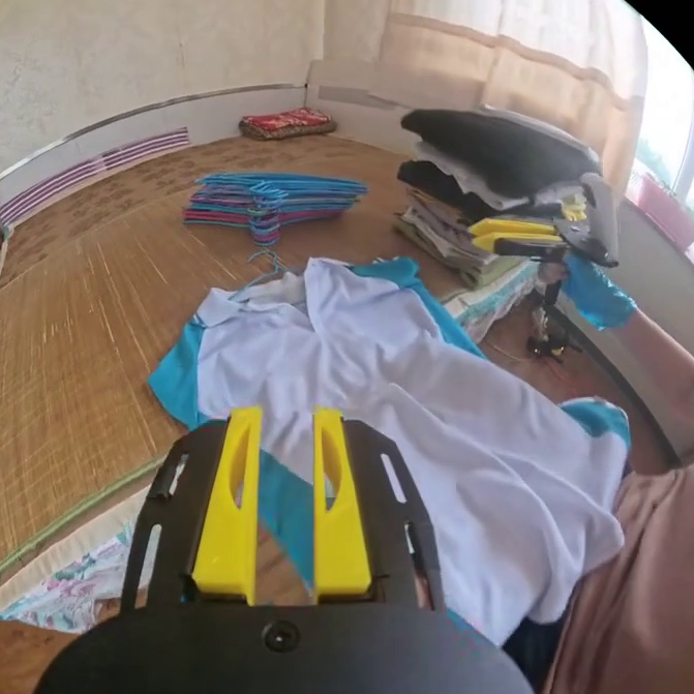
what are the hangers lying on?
the hangers are lying on the brown woven mat that covers the bed.
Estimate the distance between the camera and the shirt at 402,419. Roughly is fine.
392 mm
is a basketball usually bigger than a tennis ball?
yes, a basketball is a lot bigger than a tennis ball.
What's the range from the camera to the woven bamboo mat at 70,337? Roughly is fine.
428 mm
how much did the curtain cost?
i can't tell what the curtain cost just from a photo.
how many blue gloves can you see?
just one
